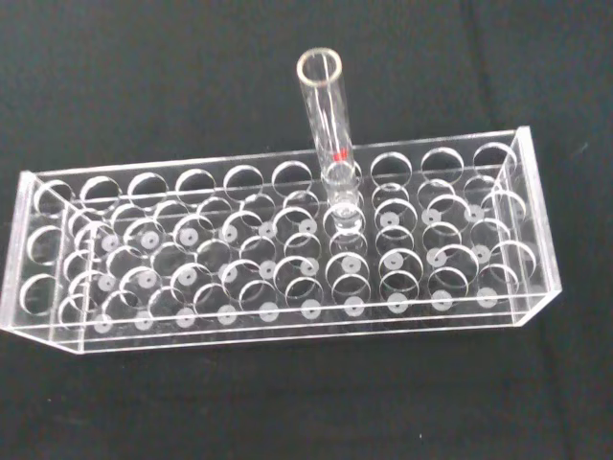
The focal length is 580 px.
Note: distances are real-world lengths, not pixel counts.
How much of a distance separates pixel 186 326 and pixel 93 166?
12.7 centimetres

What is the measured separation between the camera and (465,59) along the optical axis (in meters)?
0.37

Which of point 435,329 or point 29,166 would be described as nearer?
point 435,329

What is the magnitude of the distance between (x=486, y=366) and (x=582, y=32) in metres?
0.22

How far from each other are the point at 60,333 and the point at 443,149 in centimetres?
21.8

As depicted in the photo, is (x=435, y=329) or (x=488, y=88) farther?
(x=488, y=88)

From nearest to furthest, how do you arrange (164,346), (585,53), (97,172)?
(97,172), (164,346), (585,53)

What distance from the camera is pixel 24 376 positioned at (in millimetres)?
332

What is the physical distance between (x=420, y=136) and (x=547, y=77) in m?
0.09

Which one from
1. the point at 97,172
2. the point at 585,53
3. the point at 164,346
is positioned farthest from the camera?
the point at 585,53

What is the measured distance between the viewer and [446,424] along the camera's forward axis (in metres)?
0.30

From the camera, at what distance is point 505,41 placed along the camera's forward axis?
0.38 meters

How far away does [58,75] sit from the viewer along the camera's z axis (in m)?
0.41

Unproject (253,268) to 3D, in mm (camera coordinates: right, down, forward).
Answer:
(-32, 21, 330)

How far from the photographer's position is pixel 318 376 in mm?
313

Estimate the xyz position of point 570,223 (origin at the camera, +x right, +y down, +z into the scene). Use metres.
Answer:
(0.145, -0.004, 0.327)

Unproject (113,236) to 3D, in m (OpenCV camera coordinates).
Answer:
(-0.114, 0.003, 0.341)

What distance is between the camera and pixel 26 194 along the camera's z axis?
29.1cm

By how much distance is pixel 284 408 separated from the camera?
0.31 m

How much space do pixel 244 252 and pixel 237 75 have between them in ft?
0.43

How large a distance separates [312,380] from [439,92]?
0.632 feet

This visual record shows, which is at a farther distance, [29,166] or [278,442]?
[29,166]

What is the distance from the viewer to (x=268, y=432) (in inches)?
12.03
